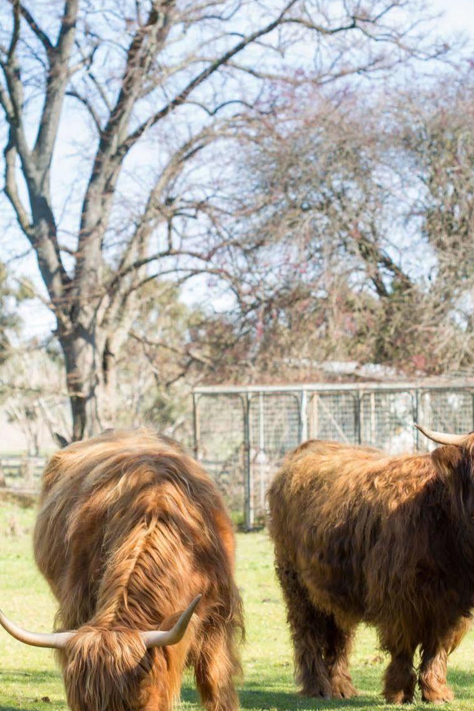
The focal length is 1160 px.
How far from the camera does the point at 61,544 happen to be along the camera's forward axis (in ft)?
23.2

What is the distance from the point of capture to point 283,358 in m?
23.7

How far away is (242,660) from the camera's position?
31.6 ft

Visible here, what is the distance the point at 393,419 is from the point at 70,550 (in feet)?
46.4

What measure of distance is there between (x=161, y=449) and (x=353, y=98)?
18.8 metres

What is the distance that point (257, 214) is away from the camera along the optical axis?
23.7 m

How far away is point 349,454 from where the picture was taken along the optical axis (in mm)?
8465

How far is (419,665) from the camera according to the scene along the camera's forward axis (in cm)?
750

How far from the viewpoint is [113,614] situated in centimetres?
572

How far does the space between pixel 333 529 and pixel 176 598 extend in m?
2.13

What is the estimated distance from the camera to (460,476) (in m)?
7.21

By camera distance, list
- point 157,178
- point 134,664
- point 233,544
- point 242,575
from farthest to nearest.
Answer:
point 157,178 > point 242,575 > point 233,544 > point 134,664

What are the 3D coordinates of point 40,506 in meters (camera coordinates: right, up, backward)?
(-1.35, -1.03, -7.99)

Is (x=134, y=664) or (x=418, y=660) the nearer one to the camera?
(x=134, y=664)

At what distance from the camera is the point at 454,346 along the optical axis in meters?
22.6

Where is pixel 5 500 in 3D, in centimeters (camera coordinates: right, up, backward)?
(-515, -323, -2604)

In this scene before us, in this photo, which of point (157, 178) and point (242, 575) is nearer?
point (242, 575)

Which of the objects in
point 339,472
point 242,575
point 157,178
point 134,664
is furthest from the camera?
point 157,178

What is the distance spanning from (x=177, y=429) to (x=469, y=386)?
14.8 meters

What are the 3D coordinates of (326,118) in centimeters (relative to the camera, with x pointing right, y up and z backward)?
(186, 495, -2406)

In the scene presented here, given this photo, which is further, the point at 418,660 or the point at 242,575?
the point at 242,575

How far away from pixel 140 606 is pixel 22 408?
41.0 meters

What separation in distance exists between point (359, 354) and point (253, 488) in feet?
14.9
